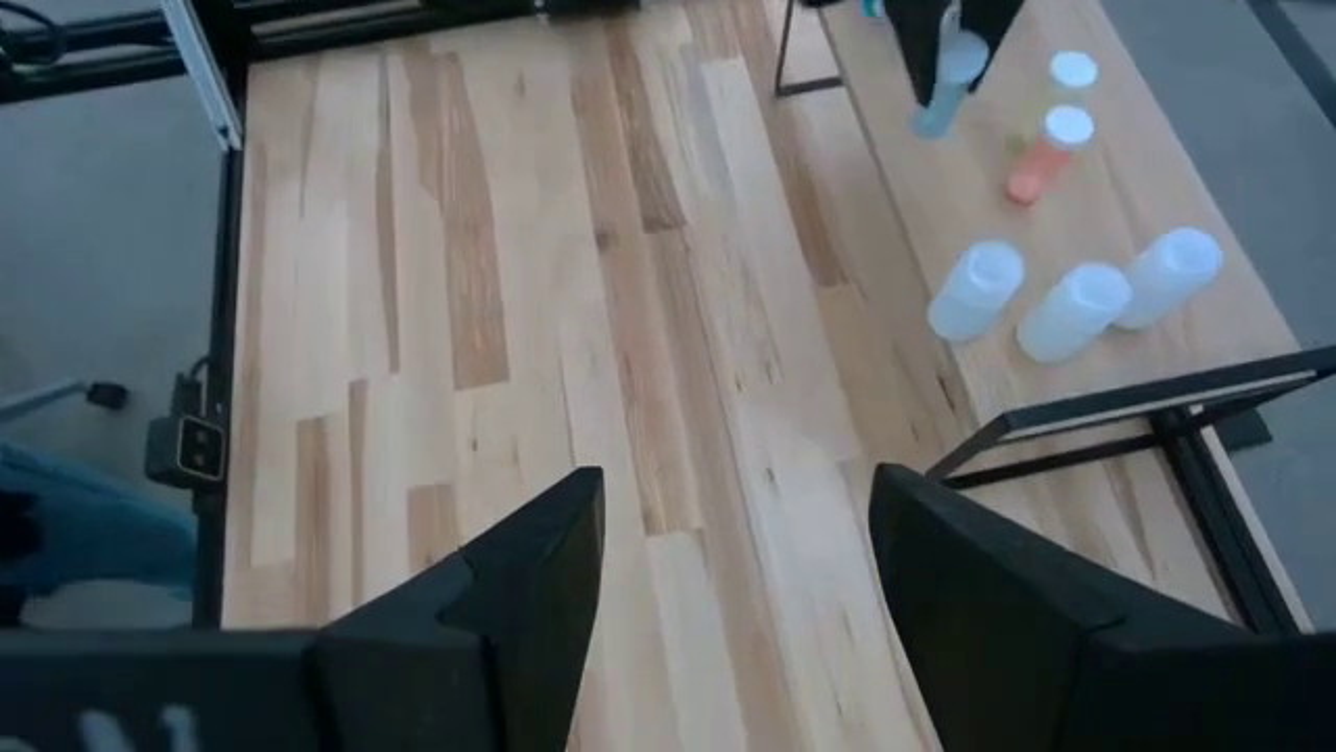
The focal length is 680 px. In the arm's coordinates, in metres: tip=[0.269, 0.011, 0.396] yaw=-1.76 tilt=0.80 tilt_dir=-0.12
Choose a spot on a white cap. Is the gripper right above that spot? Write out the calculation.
White cap: pixel (1074, 72)
Where the gripper would land: (729, 649)
Offset right in the image ≈ 0.208 m
Offset up in the image ≈ 0.302 m
Image right, in the arm's axes = (cos(yaw), sin(yaw)) = (cos(-1.76), sin(-1.76)) = (-0.188, -0.982)
Image up, in the arm's axes = (-sin(yaw), cos(yaw)) = (0.982, -0.188)
Move = offset right × image right + offset up × image up = 0.208 × (-0.188, -0.982) + 0.302 × (0.982, -0.188) = (0.257, -0.261) m
Goal = tip + move = (0.269, 0.011) + (0.257, -0.261) = (0.526, -0.250) m
Length of the move = √(0.257² + (-0.261)²) = 0.366 m
Lined up (within 0.02 m)? 0.366 ≥ 0.02, so no
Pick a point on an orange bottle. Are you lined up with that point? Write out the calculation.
Orange bottle: pixel (1069, 126)
Where the gripper would land: (729, 649)
Offset right in the image ≈ 0.197 m
Offset up in the image ≈ 0.262 m
Image right, in the arm's axes = (cos(yaw), sin(yaw)) = (cos(-1.76), sin(-1.76)) = (-0.188, -0.982)
Image up, in the arm's axes = (-sin(yaw), cos(yaw)) = (0.982, -0.188)
Move = offset right × image right + offset up × image up = 0.197 × (-0.188, -0.982) + 0.262 × (0.982, -0.188) = (0.220, -0.243) m
Goal = tip + move = (0.269, 0.011) + (0.220, -0.243) = (0.489, -0.232) m
Length of the move = √(0.220² + (-0.243)²) = 0.328 m
Lined up (within 0.02 m)? 0.328 ≥ 0.02, so no
